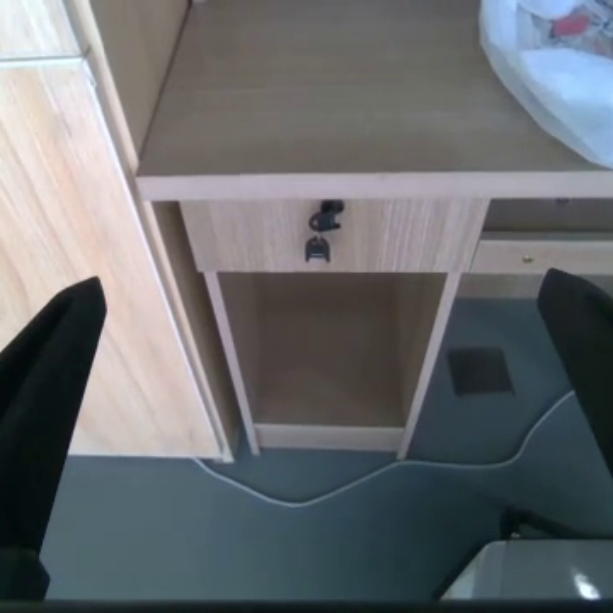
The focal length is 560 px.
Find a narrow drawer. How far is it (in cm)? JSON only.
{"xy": [397, 235], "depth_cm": 56.8}
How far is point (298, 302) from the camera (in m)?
1.138
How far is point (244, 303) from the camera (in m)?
0.836
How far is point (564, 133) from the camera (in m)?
0.499
